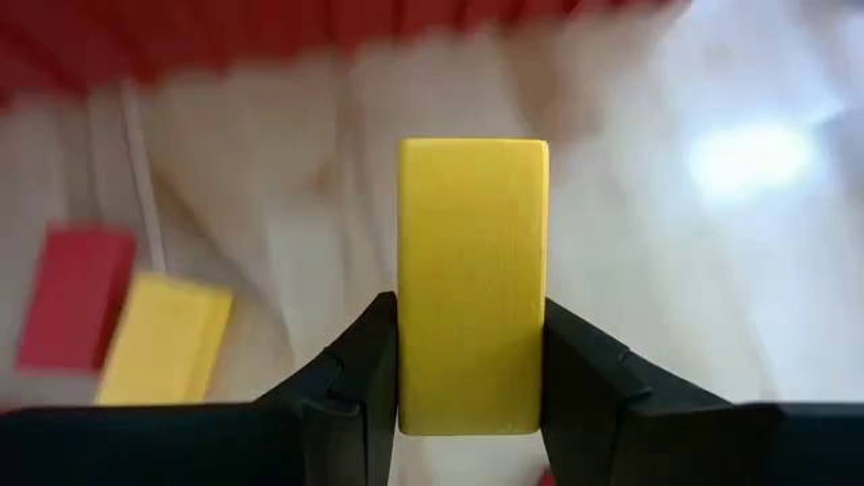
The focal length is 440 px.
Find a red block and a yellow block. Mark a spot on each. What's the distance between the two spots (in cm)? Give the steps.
Red block: at (88, 254), depth ~ 17.9 cm
Yellow block: at (473, 181), depth ~ 8.6 cm
Gap across the image ~ 15.0 cm
Depth gap = 17.9 - 8.6 = 9.3 cm
Straight-line distance = sqrt(gap across the image**2 + depth gap**2) = sqrt(15.0**2 + 9.3**2) = 17.6 cm
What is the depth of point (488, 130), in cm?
23.1
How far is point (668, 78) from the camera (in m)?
0.254
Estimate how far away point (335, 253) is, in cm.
20.9
